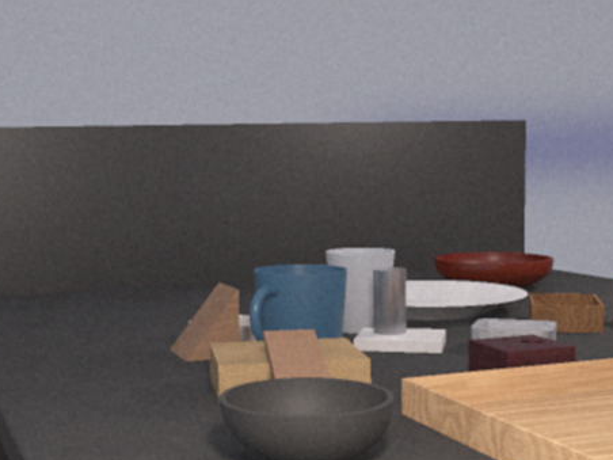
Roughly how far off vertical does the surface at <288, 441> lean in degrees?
approx. 21°
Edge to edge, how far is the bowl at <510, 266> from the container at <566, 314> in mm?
approx. 187mm
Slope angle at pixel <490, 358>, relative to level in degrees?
approx. 90°
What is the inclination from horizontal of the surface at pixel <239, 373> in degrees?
approx. 90°
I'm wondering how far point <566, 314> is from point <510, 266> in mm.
approx. 286mm
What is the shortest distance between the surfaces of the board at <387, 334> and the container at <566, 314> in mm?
approx. 112mm
